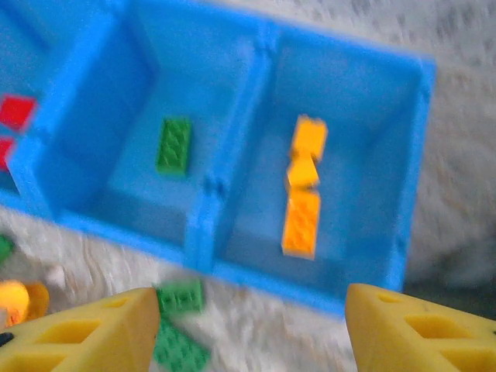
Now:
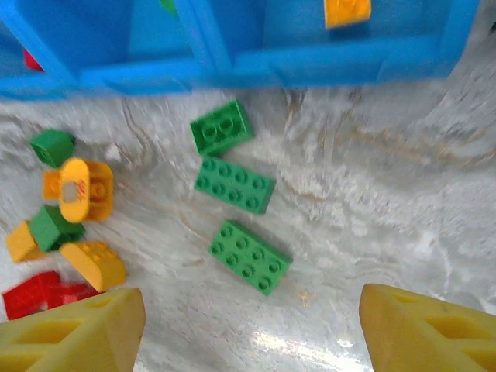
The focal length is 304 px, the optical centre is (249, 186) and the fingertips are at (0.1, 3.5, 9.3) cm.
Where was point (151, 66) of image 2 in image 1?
[138, 239]
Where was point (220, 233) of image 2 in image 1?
out of view
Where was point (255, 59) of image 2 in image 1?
[228, 271]
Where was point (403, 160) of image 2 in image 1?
[311, 362]
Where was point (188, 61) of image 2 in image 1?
[173, 249]
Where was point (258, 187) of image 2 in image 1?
[198, 364]
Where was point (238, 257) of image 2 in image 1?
out of view
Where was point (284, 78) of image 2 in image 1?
[243, 283]
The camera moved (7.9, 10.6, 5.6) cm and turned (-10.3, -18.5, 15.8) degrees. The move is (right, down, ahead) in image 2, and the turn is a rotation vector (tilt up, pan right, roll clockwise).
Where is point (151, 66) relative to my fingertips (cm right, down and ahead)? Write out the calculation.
Match in image 1: (138, 239)
Lens distortion: small
Corrected for the turn = (138, 239) rotated by (10.3, 18.5, -15.8) degrees = (251, 196)
Disparity in y = 196 - 66 = 130 px
Pixels from centre = 196 - 186 = 10 px
Depth = (focal length · move down - pixels from centre · move ahead) / disparity = (304 · 10.6 - 10 · 5.6) / 130 = (3222.4 - 56) / 130 = 3166.4 / 130 = 24.4 cm
Right of the camera = (x - centre x) · depth / focal length = (151 - 249) · 24.4 / 304 = -7.9 cm
Down from the camera = (y - centre y) · depth / focal length = (66 - 186) · 24.4 / 304 = -9.6 cm
Offset = (right, down, depth) - fingertips = (-7.9, -9.6, 24.4) - (0.1, 3.5, 9.3) = (-8.0, -13.1, 15.1) cm
Between the fingers? no
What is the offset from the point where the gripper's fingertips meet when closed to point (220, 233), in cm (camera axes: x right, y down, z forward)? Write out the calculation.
Match in image 1: out of view, so can't triangulate
Depth by eye ≈ 24.8 cm
Right of the camera = (x - centre x) · depth / focal length = (220 - 249) · 24.8 / 304 = -2.4 cm
Down from the camera = (y - centre y) · depth / focal length = (233 - 186) · 24.8 / 304 = 3.8 cm
Offset = (right, down, depth) - fingertips = (-2.4, 3.8, 24.8) - (0.1, 3.5, 9.3) = (-2.5, 0.3, 15.5) cm
Between the fingers? no
